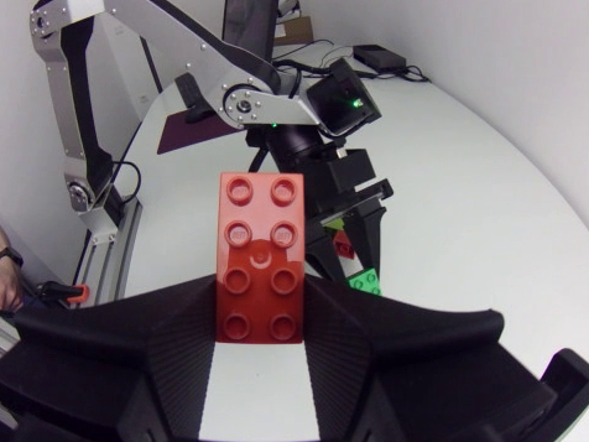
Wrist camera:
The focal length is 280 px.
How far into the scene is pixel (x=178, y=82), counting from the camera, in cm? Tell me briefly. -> Pixel (x=178, y=82) appears at a camera distance of 104.6cm.
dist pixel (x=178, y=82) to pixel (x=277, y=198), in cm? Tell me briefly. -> The distance from pixel (x=178, y=82) to pixel (x=277, y=198) is 122.2cm.
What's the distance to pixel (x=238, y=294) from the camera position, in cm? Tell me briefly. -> The range from the camera to pixel (x=238, y=294) is 9.1cm.
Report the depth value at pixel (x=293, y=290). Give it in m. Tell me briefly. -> Seen from the camera, pixel (x=293, y=290) lies at a depth of 0.095m.
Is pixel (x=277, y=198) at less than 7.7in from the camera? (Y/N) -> Y
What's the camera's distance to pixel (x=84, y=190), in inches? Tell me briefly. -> The distance between the lens and pixel (x=84, y=190) is 13.3in.
